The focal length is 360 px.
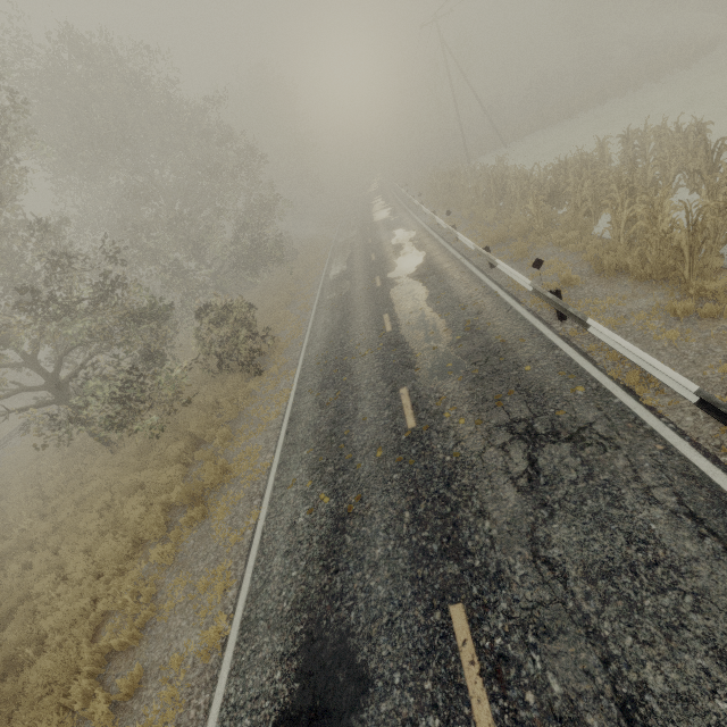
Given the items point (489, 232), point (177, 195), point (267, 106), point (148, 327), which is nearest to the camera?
point (148, 327)

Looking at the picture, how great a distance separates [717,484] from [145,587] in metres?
9.86

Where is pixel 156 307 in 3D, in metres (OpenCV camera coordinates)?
(-7.30, -1.98, 12.80)

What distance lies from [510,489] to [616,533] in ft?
4.58

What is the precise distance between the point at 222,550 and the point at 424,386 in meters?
5.69

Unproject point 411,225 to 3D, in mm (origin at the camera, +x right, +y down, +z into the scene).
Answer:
(3248, -9285, 24453)

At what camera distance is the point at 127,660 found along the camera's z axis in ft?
21.3

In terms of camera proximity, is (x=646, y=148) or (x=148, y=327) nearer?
(x=148, y=327)

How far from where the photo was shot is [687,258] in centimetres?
751

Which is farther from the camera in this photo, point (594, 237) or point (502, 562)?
point (594, 237)

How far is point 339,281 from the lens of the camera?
819 inches

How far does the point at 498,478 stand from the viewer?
5.82m

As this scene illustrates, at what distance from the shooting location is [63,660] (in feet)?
22.1

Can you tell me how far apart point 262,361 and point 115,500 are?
285 inches

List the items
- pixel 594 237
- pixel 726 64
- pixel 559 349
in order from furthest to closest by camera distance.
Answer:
pixel 726 64 → pixel 594 237 → pixel 559 349

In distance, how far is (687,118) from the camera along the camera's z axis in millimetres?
19250

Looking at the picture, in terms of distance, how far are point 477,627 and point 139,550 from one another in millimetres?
8780

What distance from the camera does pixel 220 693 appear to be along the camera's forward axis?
5.14m

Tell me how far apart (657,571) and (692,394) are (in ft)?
8.08

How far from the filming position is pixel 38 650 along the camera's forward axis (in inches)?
309

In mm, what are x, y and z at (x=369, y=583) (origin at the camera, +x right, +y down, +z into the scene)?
(92, 3241, 5359)

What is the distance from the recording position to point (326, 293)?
65.5ft
